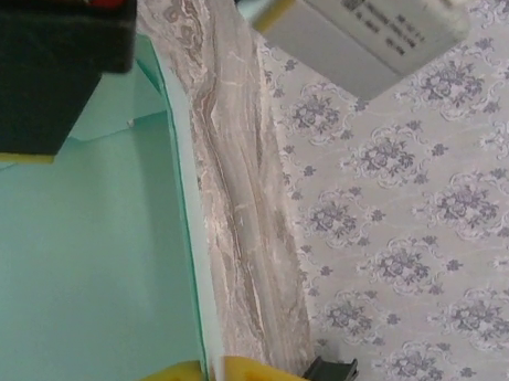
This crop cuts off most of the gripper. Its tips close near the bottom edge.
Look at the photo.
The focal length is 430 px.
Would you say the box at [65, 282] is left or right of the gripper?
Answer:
Going by the photo, left.
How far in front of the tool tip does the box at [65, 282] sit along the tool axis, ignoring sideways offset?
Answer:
0.061 meters from the fingertips.
